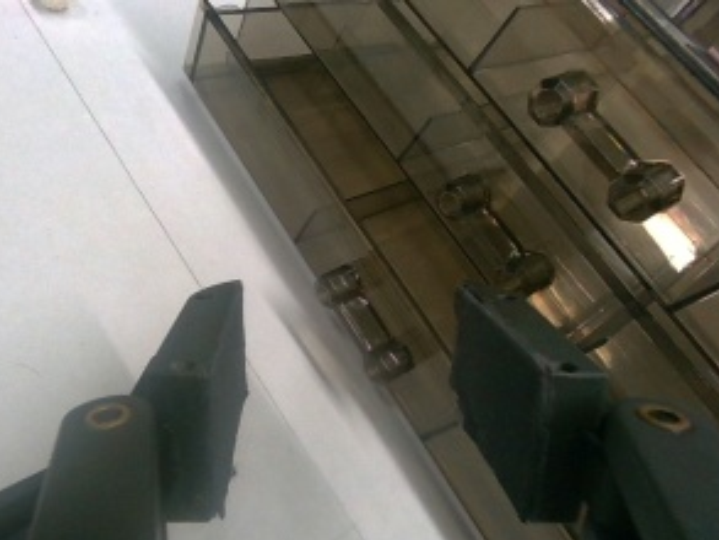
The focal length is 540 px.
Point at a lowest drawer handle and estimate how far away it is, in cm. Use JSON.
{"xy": [646, 190], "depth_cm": 10.3}
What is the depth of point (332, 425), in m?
0.153
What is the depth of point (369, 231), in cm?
14.7
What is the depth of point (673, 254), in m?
0.108
